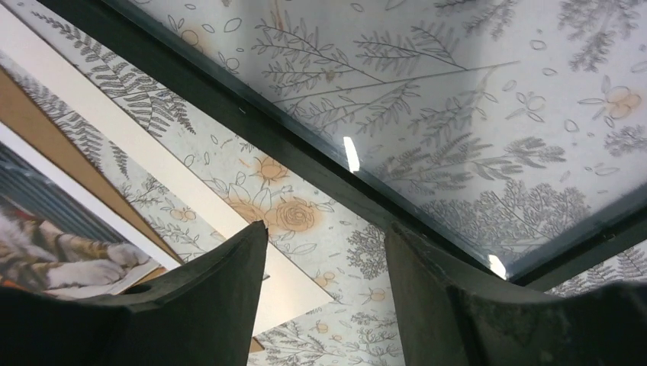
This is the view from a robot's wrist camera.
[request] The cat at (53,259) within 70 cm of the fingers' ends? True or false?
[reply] True
